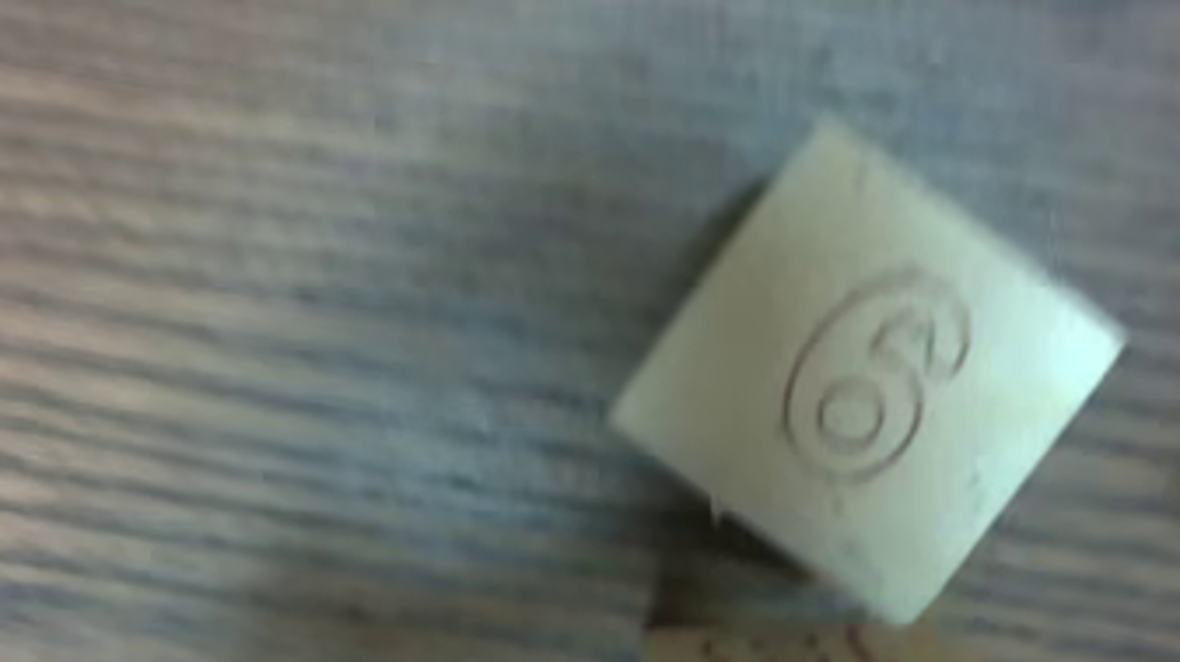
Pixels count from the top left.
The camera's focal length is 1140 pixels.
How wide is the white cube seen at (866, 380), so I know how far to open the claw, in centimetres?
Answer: roughly 2.9 centimetres
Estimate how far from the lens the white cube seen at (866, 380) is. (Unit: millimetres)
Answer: roughly 89 millimetres
